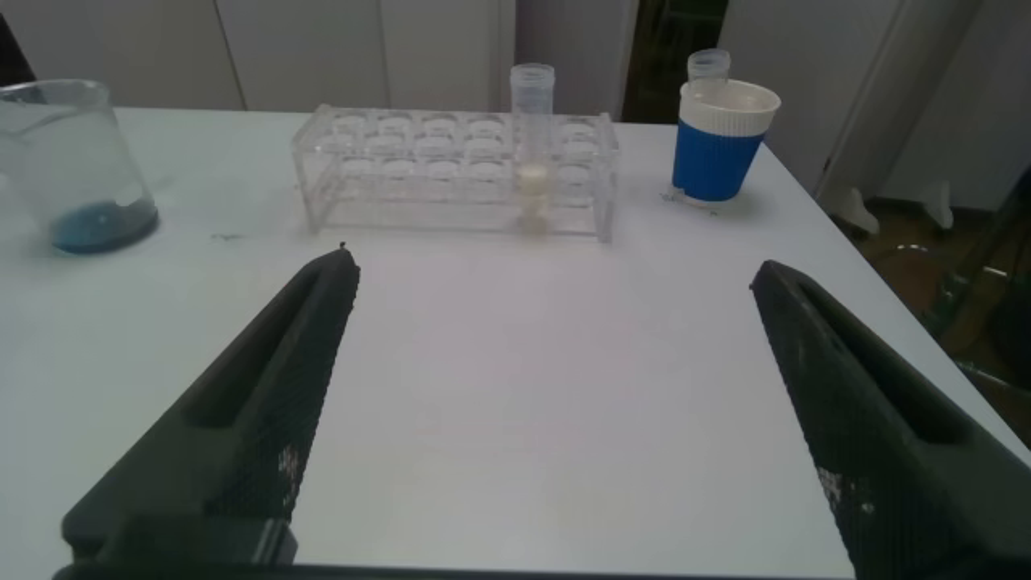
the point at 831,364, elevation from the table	165 millimeters.
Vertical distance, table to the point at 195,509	171 millimeters.
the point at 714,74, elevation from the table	102 millimeters.
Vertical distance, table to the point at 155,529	170 millimeters.
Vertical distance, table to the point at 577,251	0 millimeters.
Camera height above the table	234 millimeters.
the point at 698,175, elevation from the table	29 millimeters.
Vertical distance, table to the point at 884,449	167 millimeters.
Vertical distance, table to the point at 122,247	0 millimeters.
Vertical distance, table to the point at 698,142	57 millimeters.
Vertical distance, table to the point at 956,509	172 millimeters.
